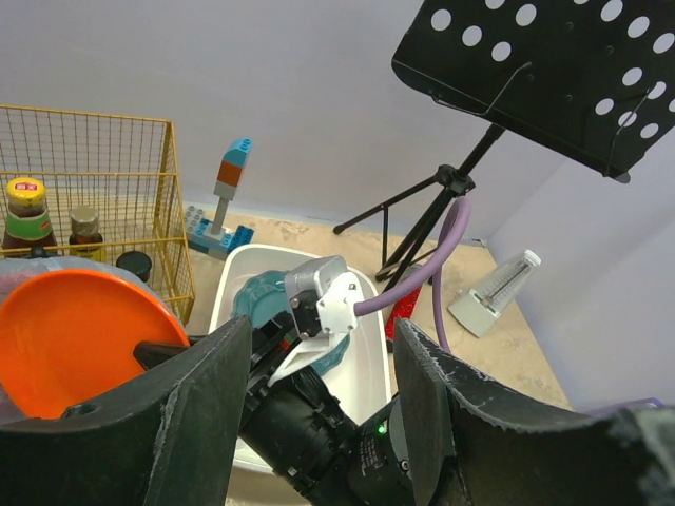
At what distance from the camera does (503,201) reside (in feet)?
3.466

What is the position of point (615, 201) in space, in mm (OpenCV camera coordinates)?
(573, -115, 859)

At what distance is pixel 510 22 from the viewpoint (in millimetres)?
463

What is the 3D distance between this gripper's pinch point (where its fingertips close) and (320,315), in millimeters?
66

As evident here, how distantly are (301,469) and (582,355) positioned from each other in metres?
0.843

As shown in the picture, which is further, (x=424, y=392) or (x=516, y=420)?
(x=424, y=392)

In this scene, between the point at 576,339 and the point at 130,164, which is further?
the point at 576,339

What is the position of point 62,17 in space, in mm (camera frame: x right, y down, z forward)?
(-379, -321, 547)

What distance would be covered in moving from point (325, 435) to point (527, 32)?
0.484m

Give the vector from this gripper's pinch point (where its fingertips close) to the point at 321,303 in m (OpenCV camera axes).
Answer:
(-0.004, 0.000, 0.068)

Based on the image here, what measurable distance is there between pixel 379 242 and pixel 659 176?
57.1 cm

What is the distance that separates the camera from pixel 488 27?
1.528 ft

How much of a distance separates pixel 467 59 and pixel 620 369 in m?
0.697

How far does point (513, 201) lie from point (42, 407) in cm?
103.5

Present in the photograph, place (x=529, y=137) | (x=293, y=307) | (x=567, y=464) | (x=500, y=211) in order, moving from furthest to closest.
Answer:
(x=500, y=211), (x=529, y=137), (x=293, y=307), (x=567, y=464)

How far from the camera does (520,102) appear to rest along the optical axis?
0.522m

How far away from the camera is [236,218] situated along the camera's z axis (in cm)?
82.8

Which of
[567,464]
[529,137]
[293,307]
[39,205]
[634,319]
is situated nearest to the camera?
[567,464]

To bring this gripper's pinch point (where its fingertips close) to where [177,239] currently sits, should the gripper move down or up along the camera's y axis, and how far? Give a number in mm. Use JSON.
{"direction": "up", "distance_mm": 47}

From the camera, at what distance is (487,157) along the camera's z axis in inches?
36.34

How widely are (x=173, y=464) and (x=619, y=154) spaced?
686mm

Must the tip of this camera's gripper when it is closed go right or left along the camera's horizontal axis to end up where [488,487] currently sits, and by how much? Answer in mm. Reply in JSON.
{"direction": "right", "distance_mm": 29}

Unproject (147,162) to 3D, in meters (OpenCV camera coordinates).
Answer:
(-0.357, -0.169, 0.740)

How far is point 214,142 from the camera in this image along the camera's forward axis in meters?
0.740

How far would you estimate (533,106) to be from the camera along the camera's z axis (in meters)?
0.528

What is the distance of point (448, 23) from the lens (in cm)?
46.1
